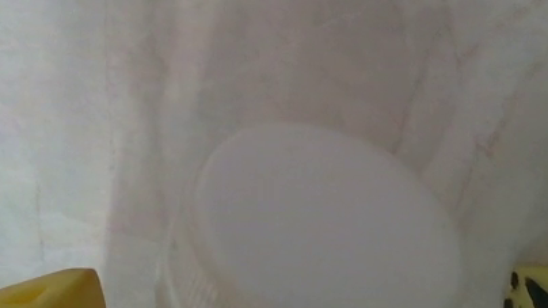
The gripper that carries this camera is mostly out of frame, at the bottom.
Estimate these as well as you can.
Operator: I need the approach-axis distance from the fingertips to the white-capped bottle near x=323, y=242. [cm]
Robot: 1.0 cm
